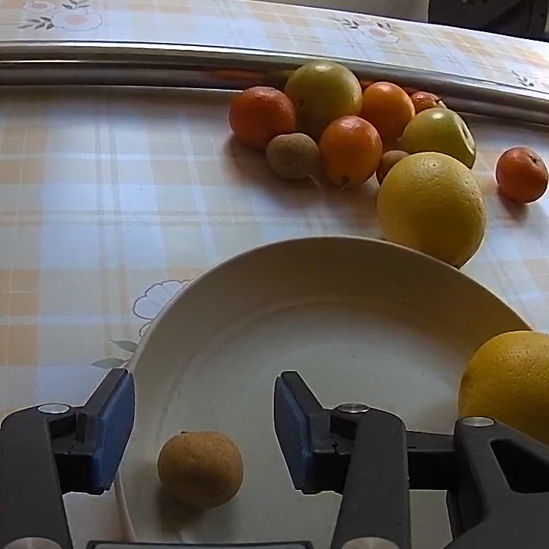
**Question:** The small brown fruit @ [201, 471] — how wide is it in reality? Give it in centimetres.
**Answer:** 2.7 centimetres.

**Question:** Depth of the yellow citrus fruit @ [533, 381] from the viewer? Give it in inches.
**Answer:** 7.2 inches.

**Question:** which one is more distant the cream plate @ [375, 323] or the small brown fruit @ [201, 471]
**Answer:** The cream plate.

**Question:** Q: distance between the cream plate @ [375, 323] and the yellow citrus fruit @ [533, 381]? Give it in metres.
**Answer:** 0.081 metres.

